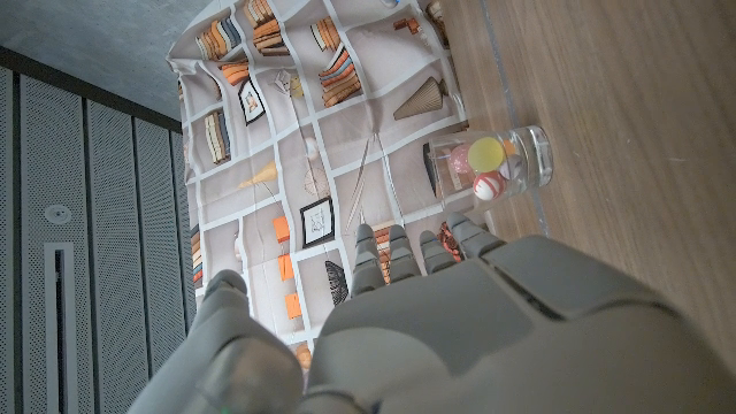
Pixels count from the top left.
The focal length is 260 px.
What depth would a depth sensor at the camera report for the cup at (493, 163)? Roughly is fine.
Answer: Roughly 267 millimetres.
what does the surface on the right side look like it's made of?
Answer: it looks like wood.
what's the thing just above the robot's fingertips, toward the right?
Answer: it's a clear glass with a few colorful balls inside.
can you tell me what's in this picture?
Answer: a grey robot hand is reaching toward a clear glass with colorful balls in it on a wooden surface, with a sheet printed with bookshelves behind it.
